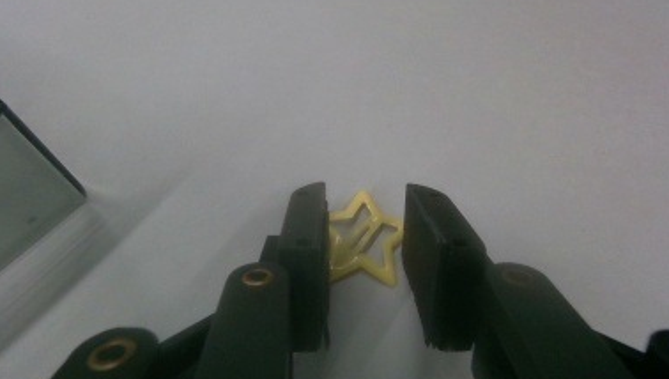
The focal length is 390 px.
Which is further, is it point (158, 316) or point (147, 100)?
point (147, 100)

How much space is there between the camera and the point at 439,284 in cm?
7.3

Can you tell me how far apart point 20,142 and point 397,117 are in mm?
109

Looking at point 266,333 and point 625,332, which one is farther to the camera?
point 625,332

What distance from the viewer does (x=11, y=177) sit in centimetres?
8.4

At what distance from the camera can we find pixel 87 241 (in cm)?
10.9

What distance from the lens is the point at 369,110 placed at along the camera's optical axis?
140 mm

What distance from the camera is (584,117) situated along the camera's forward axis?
145 millimetres

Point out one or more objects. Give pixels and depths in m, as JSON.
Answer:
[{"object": "small gold star-shaped clip", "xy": [363, 204], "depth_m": 0.117}]

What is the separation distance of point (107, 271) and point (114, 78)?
0.076 meters

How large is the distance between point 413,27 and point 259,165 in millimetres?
94

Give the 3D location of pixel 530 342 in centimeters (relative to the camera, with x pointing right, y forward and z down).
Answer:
(2.7, 5.3, 2.1)

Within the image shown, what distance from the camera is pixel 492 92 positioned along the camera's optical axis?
148 millimetres

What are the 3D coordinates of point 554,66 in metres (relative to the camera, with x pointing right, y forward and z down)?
(0.090, 0.159, -0.051)

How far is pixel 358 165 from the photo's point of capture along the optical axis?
128 millimetres

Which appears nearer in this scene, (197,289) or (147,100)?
(197,289)

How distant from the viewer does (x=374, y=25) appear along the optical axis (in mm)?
165

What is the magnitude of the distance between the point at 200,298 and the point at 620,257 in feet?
0.404
